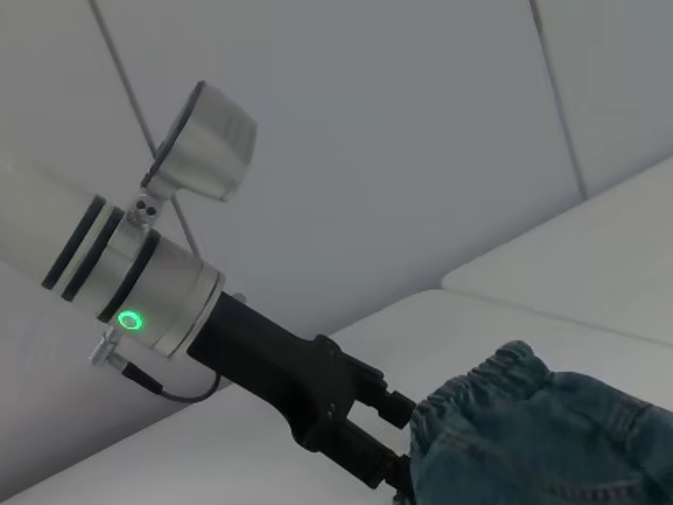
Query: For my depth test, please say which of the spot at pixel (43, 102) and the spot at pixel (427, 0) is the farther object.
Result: the spot at pixel (427, 0)
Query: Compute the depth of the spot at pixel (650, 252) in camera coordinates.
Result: roughly 845 mm
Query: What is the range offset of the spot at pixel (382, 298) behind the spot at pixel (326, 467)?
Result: roughly 287 mm
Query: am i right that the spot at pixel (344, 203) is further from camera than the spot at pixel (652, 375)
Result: yes
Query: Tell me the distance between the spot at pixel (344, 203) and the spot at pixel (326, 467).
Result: roughly 315 mm
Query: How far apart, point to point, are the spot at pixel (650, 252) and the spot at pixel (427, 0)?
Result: roughly 301 mm
